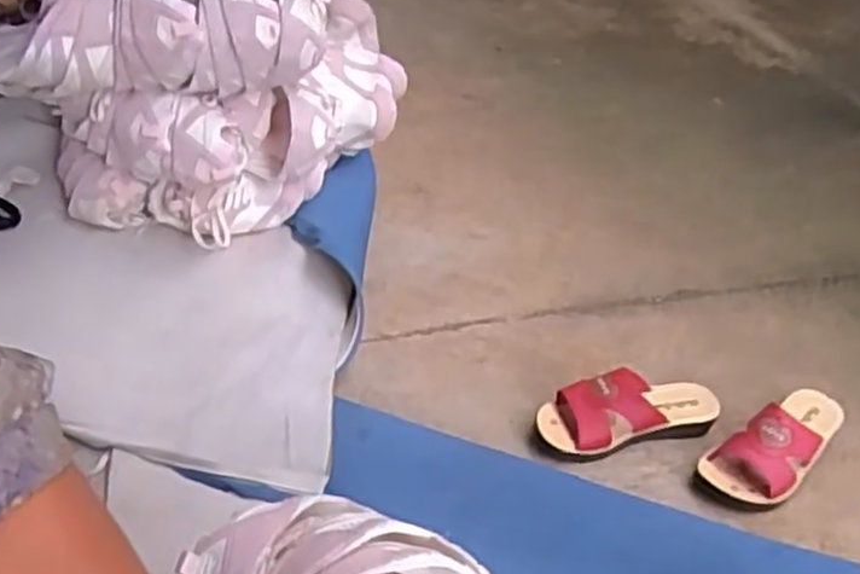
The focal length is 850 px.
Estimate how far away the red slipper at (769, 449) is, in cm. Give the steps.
Edge pixels: (717, 496), (838, 402)
Real size across the line of sight: about 17.8 cm
Size in the image = sqrt((838 - 717)^2 + (496 - 402)^2) = 153 px
Distance from the camera = focal length * real size / size in the image = 850 * 17.8 / 153 = 98.9 cm
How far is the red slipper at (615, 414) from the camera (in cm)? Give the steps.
Edge pixels: (534, 436), (714, 394)
Real size across the line of sight: about 22.1 cm
Size in the image = sqrt((714 - 534)^2 + (436 - 394)^2) = 185 px
Distance from the camera = focal length * real size / size in the image = 850 * 22.1 / 185 = 101.5 cm
